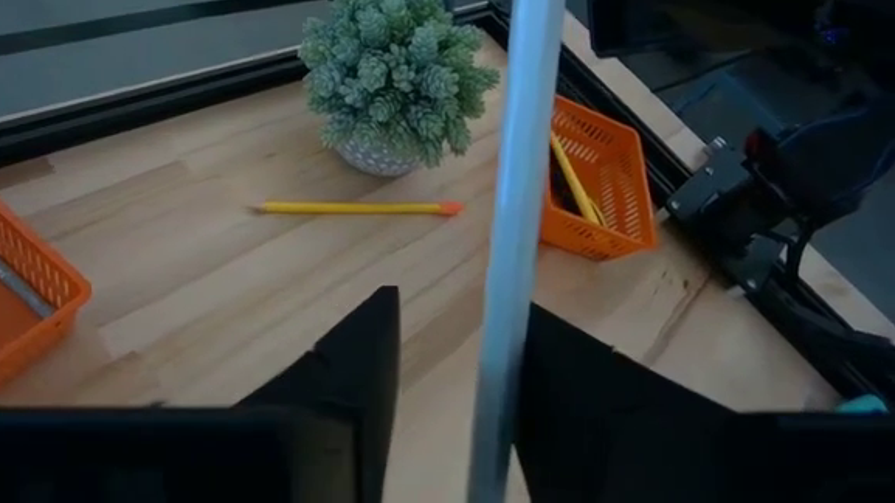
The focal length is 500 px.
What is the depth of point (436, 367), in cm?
36.4
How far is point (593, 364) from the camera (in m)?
0.070
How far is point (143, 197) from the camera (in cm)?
35.1
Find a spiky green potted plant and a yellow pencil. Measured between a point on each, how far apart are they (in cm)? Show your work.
Spiky green potted plant: pixel (396, 84), depth ≈ 34.0 cm
Yellow pencil: pixel (449, 208), depth ≈ 44.1 cm
Gap across the image ≈ 9.2 cm
Depth gap = 44.1 − 34.0 = 10.1 cm
Total distance = √(gap across the image² + depth gap²) = √(9.2² + 10.1²) = 13.7 cm
